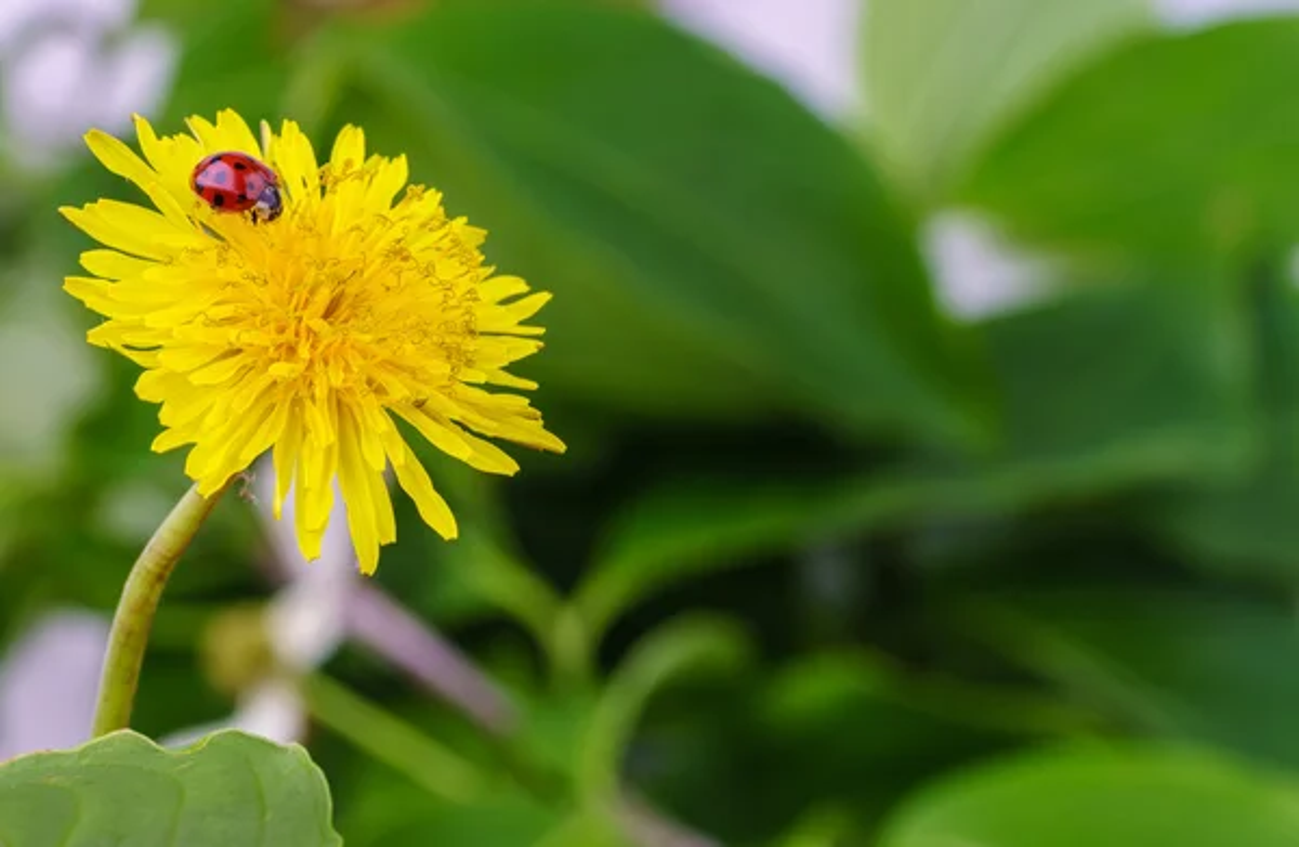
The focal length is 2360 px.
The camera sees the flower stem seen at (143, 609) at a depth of 16.7 centimetres.
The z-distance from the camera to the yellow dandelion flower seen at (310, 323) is 17.5 centimetres.
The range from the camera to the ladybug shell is 17.8 centimetres.
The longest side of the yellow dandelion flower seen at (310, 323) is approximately 4.1 centimetres.
